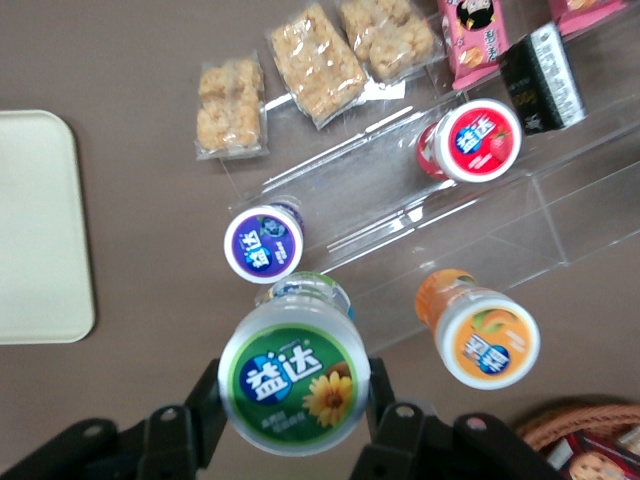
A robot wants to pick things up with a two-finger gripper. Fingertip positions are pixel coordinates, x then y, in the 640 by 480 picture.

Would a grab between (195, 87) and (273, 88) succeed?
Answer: Yes

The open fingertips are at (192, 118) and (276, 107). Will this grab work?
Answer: Yes

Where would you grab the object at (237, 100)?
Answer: [[193, 110], [275, 104]]

